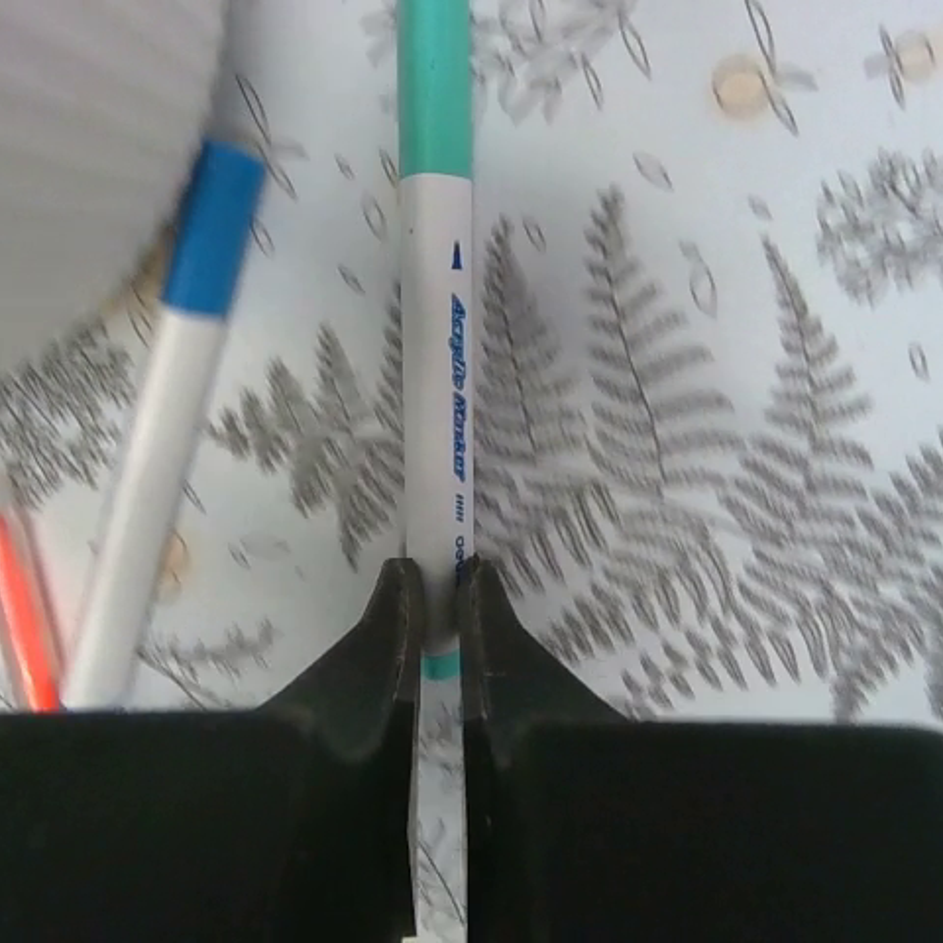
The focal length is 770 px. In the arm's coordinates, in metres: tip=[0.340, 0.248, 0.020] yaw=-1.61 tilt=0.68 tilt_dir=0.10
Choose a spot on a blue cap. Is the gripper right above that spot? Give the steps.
Blue cap: pixel (213, 230)
Spot straight below the gripper: (448, 570)
Error right in the picture ≈ -0.041 m
Error up in the picture ≈ 0.064 m
Picture right, in the arm's axes = (cos(yaw), sin(yaw)) = (cos(-1.61), sin(-1.61)) = (-0.039, -0.999)
Picture up, in the arm's axes = (-sin(yaw), cos(yaw)) = (0.999, -0.039)
Move = error right × picture right + error up × picture up = -0.041 × (-0.039, -0.999) + 0.064 × (0.999, -0.039) = (0.066, 0.038) m
Goal = tip + move = (0.340, 0.248) + (0.066, 0.038) = (0.406, 0.286) m
Distance to move = √(0.066² + 0.038²) = 0.076 m
Lined up (within 0.02 m)? 0.076 ≥ 0.02, so no
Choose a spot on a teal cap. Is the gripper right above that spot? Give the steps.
Teal cap: pixel (435, 99)
Spot straight below the gripper: (448, 570)
Error right in the picture ≈ -0.001 m
Error up in the picture ≈ 0.085 m
Picture right, in the arm's axes = (cos(yaw), sin(yaw)) = (cos(-1.61), sin(-1.61)) = (-0.039, -0.999)
Picture up, in the arm's axes = (-sin(yaw), cos(yaw)) = (0.999, -0.039)
Move = error right × picture right + error up × picture up = -0.001 × (-0.039, -0.999) + 0.085 × (0.999, -0.039) = (0.085, -0.002) m
Goal = tip + move = (0.340, 0.248) + (0.085, -0.002) = (0.425, 0.246) m
Distance to move = √(0.085² + (-0.002)²) = 0.085 m
Lined up (within 0.02 m)? 0.085 ≥ 0.02, so no
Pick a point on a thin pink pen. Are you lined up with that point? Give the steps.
Thin pink pen: pixel (16, 610)
Spot straight below the gripper: (448, 570)
Error right in the picture ≈ -0.092 m
Error up in the picture ≈ -0.011 m
Picture right, in the arm's axes = (cos(yaw), sin(yaw)) = (cos(-1.61), sin(-1.61)) = (-0.039, -0.999)
Picture up, in the arm's axes = (-sin(yaw), cos(yaw)) = (0.999, -0.039)
Move = error right × picture right + error up × picture up = -0.092 × (-0.039, -0.999) + (-0.011) × (0.999, -0.039) = (-0.007, 0.092) m
Goal = tip + move = (0.340, 0.248) + (-0.007, 0.092) = (0.333, 0.340) m
Distance to move = √((-0.007)² + 0.092²) = 0.092 m
Lined up (within 0.02 m)? 0.092 ≥ 0.02, so no
